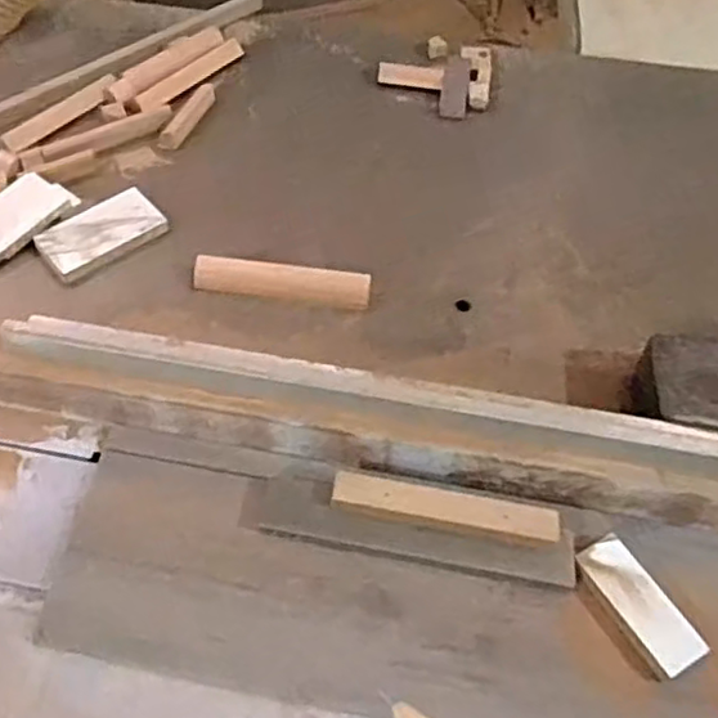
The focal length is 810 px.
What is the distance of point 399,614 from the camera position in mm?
639

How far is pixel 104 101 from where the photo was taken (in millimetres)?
948

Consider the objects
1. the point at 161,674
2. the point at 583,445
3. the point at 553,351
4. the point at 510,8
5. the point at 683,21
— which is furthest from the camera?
the point at 510,8

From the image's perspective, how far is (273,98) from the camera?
3.277 ft

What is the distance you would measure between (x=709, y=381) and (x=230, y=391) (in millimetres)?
410

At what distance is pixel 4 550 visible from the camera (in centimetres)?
64.7

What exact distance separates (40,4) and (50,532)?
0.80 meters

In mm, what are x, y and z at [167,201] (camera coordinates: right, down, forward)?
(-214, -177, 880)

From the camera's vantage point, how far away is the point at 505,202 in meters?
0.93

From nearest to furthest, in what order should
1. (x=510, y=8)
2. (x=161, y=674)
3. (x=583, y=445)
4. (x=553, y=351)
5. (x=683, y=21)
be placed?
(x=161, y=674) → (x=583, y=445) → (x=553, y=351) → (x=683, y=21) → (x=510, y=8)

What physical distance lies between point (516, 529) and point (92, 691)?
0.34 metres

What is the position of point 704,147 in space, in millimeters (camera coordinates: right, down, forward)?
(430, -267, 1036)

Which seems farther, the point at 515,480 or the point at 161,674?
the point at 515,480

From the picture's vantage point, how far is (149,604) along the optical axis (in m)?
0.62

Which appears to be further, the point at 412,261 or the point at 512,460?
the point at 412,261

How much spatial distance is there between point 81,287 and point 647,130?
0.73 metres

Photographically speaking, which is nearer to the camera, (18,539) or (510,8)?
(18,539)

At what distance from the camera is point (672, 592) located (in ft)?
2.14

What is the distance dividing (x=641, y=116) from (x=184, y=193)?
23.83 inches

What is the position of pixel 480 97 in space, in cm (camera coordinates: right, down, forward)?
(15.5, -33.6, 102.8)

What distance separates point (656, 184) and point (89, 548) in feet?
2.47

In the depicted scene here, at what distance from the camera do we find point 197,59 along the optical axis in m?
1.01

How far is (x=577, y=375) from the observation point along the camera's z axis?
2.585ft
